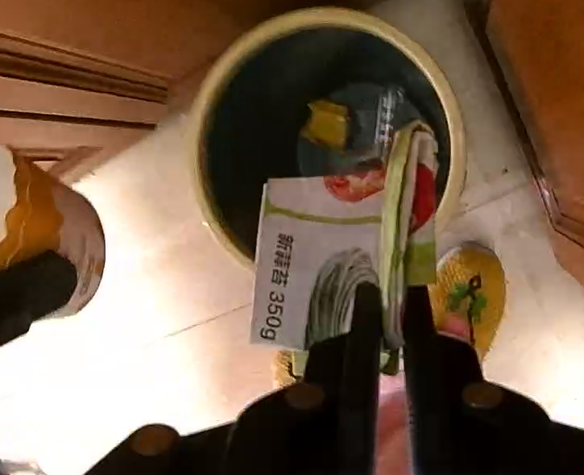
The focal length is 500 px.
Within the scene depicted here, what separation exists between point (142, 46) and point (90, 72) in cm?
5.3

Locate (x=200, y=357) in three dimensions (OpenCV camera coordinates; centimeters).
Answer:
(-14.0, 18.0, 71.7)

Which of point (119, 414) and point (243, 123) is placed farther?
point (119, 414)

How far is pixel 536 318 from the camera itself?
0.553m

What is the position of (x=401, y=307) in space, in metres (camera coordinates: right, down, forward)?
(0.025, 0.016, 0.110)

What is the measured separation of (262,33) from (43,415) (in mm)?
866

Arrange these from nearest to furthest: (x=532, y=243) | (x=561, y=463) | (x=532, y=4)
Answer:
(x=561, y=463) < (x=532, y=4) < (x=532, y=243)

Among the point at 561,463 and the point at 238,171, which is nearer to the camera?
the point at 561,463

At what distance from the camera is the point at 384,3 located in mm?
509

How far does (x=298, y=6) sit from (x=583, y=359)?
54.5 cm

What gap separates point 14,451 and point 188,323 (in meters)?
0.658

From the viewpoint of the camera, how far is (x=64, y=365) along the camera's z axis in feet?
2.659

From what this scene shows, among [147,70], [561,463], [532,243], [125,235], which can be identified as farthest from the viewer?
[125,235]

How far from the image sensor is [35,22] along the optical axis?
276mm

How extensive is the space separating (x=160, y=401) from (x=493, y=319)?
526mm

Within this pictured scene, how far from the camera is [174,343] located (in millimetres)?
726

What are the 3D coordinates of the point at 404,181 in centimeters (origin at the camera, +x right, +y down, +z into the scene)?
(2.7, -1.3, 11.6)

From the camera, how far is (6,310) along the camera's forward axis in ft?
0.416

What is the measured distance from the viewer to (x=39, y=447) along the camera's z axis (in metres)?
0.886

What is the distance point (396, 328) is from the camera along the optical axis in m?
0.107

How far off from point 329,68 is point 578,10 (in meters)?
0.321

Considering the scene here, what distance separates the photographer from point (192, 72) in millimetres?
501

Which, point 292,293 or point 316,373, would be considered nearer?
point 316,373
